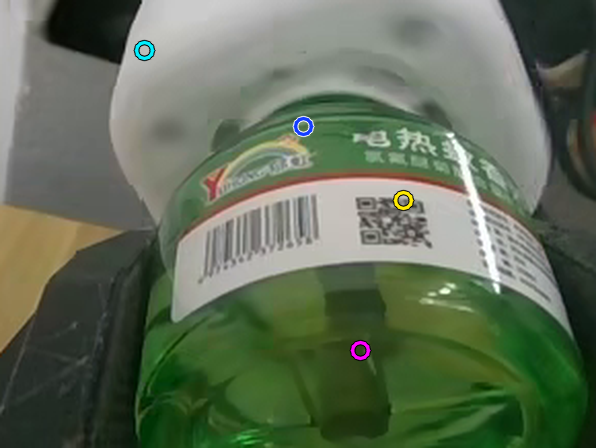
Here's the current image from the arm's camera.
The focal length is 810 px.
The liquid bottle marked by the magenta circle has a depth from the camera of 0.066 m.
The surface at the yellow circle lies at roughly 0.069 m from the camera.
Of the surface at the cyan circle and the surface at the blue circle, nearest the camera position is the surface at the blue circle.
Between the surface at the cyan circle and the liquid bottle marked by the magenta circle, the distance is 0.053 m.
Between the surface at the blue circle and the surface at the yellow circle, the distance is 0.015 m.
